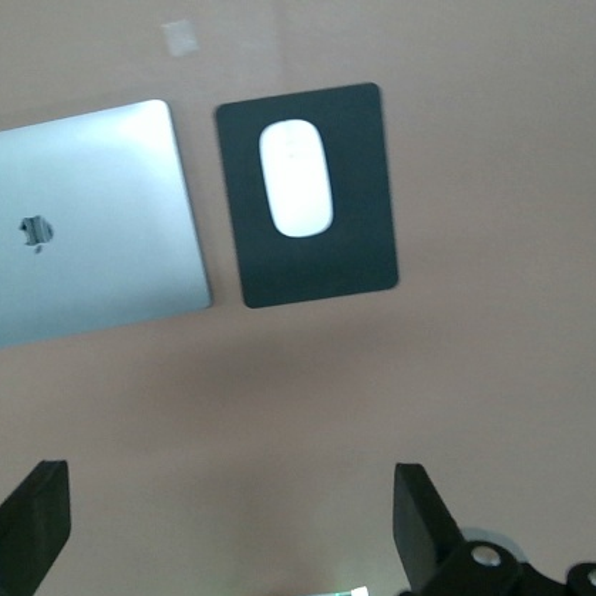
Seen from the gripper's frame, the fingertips reach the mouse @ (293, 158) by moving 1.4 in to the right, 5.4 in up and 15.4 in forward.
